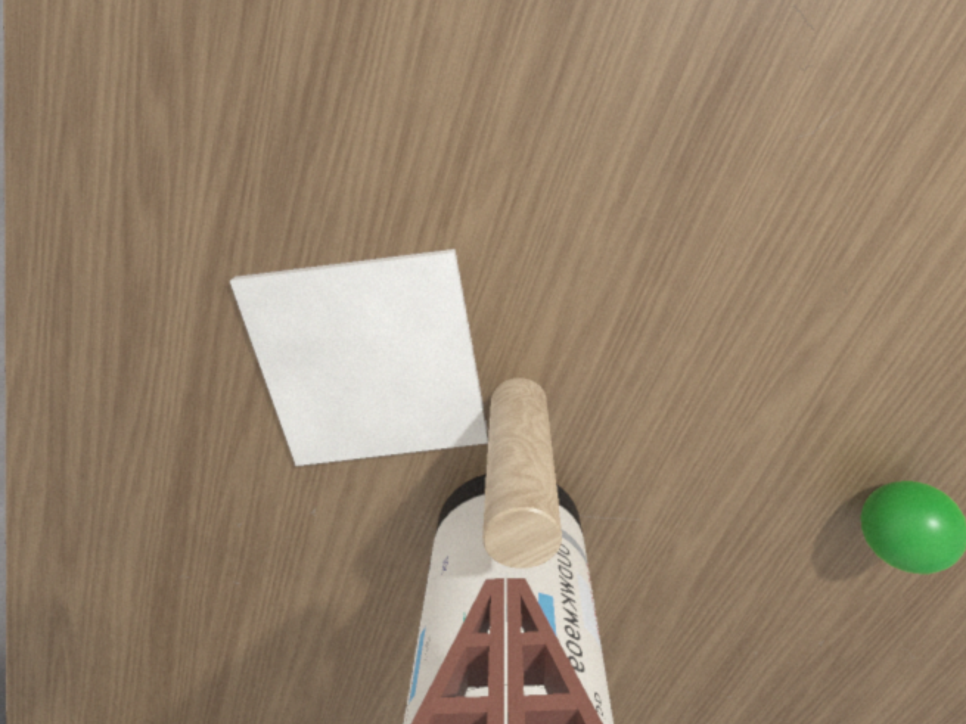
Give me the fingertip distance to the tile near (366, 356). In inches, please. approximately 4.7 in
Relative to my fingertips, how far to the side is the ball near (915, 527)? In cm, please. right by 16.9 cm
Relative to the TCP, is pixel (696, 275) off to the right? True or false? true
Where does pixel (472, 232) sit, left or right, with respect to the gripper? left
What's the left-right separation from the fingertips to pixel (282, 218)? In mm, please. left by 80 mm
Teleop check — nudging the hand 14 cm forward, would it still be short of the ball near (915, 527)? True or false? false
